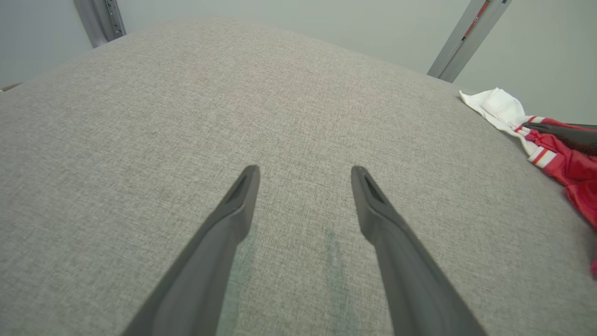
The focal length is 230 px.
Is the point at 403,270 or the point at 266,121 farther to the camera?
the point at 266,121

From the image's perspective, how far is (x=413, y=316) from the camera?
0.052 m

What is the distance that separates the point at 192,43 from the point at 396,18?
49.6 cm

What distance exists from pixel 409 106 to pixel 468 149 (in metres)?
0.072

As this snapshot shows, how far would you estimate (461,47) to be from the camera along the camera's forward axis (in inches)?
21.32

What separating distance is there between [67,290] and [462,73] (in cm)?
77.7

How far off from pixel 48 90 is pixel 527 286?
0.387m

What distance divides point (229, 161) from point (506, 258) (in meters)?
0.198

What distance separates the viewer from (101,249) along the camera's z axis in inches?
4.34

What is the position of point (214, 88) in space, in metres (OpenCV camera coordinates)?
(-0.076, -0.065, 0.205)

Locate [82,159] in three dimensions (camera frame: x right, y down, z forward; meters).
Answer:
(-0.139, -0.001, 0.139)

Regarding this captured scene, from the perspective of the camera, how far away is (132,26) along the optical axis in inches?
27.53

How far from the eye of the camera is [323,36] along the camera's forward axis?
602 millimetres

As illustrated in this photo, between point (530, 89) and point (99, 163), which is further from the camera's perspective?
point (530, 89)

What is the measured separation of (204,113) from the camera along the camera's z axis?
183 mm

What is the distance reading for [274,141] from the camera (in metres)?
0.174

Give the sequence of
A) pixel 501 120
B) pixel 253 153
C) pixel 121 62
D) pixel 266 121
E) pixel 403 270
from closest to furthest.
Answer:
1. pixel 403 270
2. pixel 253 153
3. pixel 266 121
4. pixel 121 62
5. pixel 501 120

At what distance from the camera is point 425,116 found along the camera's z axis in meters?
0.237

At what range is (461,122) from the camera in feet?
0.795

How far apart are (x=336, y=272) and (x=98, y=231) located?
0.130 metres

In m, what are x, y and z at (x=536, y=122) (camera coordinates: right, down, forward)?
(0.267, -0.043, 0.242)

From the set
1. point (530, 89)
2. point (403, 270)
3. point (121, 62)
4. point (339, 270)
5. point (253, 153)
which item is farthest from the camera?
point (530, 89)

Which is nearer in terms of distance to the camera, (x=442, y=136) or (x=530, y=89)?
(x=442, y=136)
